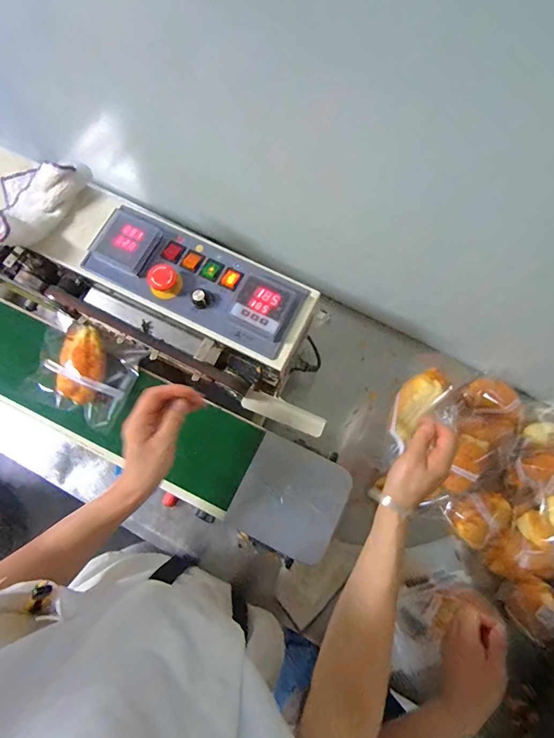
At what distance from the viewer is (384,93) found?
0.636 meters

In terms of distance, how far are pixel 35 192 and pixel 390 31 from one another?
58.5 centimetres

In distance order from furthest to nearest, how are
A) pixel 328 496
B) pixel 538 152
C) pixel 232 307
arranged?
pixel 538 152
pixel 328 496
pixel 232 307

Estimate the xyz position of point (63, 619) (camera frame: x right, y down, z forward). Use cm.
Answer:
(-16.2, 19.1, 28.4)

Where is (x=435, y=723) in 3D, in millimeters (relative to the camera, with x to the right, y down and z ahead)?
(187, 420, 442)

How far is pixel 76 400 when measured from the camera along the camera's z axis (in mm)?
582

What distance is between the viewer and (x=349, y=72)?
60.7 cm

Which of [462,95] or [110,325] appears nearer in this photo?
[110,325]

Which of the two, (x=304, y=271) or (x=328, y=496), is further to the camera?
(x=304, y=271)

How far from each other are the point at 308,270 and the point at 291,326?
29.8 centimetres

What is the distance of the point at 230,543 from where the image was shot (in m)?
0.684

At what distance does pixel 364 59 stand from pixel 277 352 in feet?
1.625

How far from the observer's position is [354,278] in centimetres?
75.8

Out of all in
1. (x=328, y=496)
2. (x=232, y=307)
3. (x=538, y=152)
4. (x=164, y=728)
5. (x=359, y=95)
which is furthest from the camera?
(x=538, y=152)

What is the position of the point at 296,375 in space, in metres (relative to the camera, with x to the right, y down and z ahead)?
(0.040, 0.013, 0.796)

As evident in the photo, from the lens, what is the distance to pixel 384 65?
60.4cm

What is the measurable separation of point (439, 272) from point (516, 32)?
1.289ft

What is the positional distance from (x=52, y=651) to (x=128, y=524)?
45.3cm

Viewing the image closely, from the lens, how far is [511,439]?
66.9cm

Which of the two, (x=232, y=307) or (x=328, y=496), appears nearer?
(x=232, y=307)

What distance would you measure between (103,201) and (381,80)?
49.2 centimetres

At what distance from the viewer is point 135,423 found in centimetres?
41.9

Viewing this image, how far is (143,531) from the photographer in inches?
27.03
